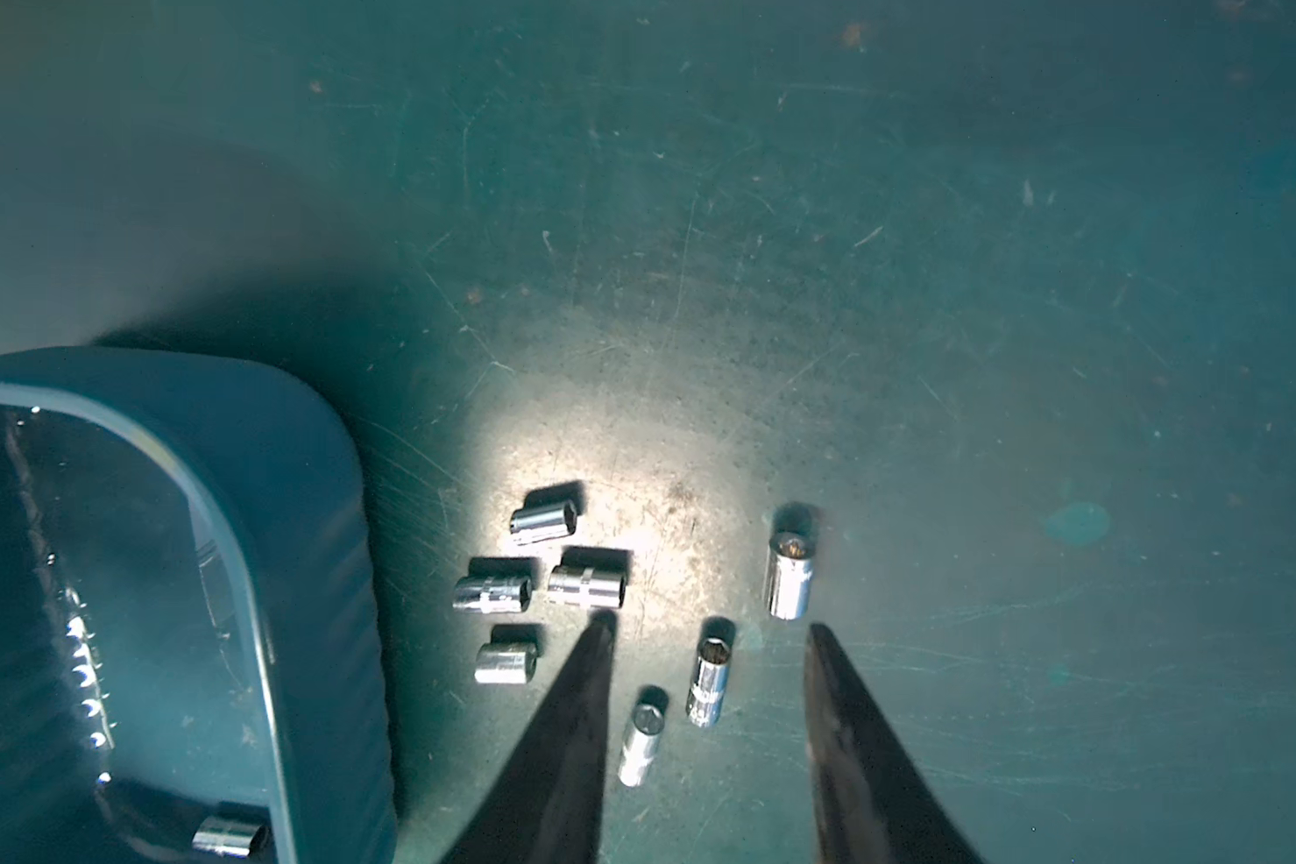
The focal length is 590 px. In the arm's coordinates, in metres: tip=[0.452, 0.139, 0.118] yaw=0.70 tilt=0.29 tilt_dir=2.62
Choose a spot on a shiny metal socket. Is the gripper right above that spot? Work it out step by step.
Shiny metal socket: at (789, 548)
Going straight down, the gripper lands at: (724, 443)
Offset right in the image ≈ 0.023 m
Offset up in the image ≈ -0.032 m
Image right, in the arm's axes = (cos(yaw), sin(yaw)) = (cos(0.70), sin(0.70)) = (0.765, 0.644)
Image up, in the arm's axes = (-sin(yaw), cos(yaw)) = (-0.644, 0.765)
Move = offset right × image right + offset up × image up = 0.023 × (0.765, 0.644) + (-0.032) × (-0.644, 0.765) = (0.038, -0.010) m
Target = tip + move = (0.452, 0.139) + (0.038, -0.010) = (0.490, 0.129) m
Length of the move = √(0.038² + (-0.010)²) = 0.039 m
Lined up (within 0.02 m)? 0.039 ≥ 0.02, so no
